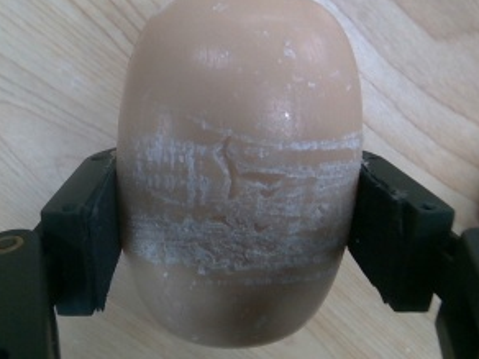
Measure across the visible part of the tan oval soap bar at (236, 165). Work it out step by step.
Real span ≈ 5.3 cm
Edge pixels: (117, 161), (358, 171)
Span in the image = √((358 − 117)² + (171 − 161)²) = 241 px
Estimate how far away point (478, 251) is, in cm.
6.3
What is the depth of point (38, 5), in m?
0.111
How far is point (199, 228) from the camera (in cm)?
7.3
